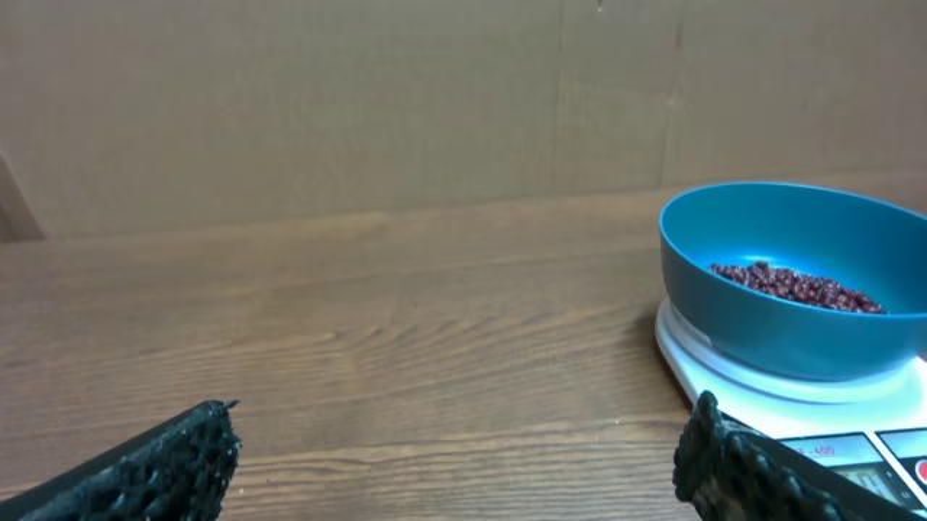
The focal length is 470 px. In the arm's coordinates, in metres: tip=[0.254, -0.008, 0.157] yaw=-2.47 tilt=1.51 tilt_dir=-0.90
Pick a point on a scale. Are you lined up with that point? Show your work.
Scale: at (850, 421)
Spot straight below the gripper: below the picture
Offset right in the picture ≈ 0.212 m
Offset up in the picture ≈ 0.117 m
Picture right, in the arm's axes = (cos(yaw), sin(yaw)) = (cos(-2.47), sin(-2.47)) = (-0.783, -0.622)
Picture up, in the arm's axes = (-sin(yaw), cos(yaw)) = (0.622, -0.783)
Move = offset right * picture right + offset up * picture up = 0.212 * (-0.783, -0.622) + 0.117 * (0.622, -0.783) = (-0.093, -0.223) m
Goal = tip + move = (0.254, -0.008) + (-0.093, -0.223) = (0.161, -0.231) m
Distance to move = sqrt((-0.093)^2 + (-0.223)^2) = 0.242 m
Lined up (within 0.02 m)? 0.242 >= 0.02, so no
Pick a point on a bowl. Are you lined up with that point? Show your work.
Bowl: at (826, 232)
Spot straight below the gripper: below the picture
Offset right in the picture ≈ 0.262 m
Offset up in the picture ≈ 0.241 m
Picture right, in the arm's axes = (cos(yaw), sin(yaw)) = (cos(-2.47), sin(-2.47)) = (-0.783, -0.622)
Picture up, in the arm's axes = (-sin(yaw), cos(yaw)) = (0.622, -0.783)
Move = offset right * picture right + offset up * picture up = 0.262 * (-0.783, -0.622) + 0.241 * (0.622, -0.783) = (-0.055, -0.352) m
Goal = tip + move = (0.254, -0.008) + (-0.055, -0.352) = (0.199, -0.360) m
Distance to move = sqrt((-0.055)^2 + (-0.352)^2) = 0.356 m
Lined up (within 0.02 m)? 0.356 >= 0.02, so no
